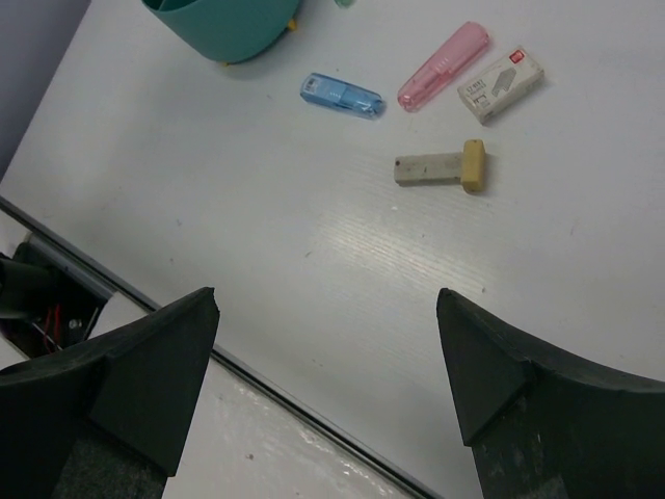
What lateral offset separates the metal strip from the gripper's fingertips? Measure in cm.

Left: 1.7 cm

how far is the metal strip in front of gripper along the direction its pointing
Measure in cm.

2.0 cm

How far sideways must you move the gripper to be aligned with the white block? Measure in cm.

Right: 12.1 cm

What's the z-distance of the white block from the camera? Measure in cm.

29.8 cm

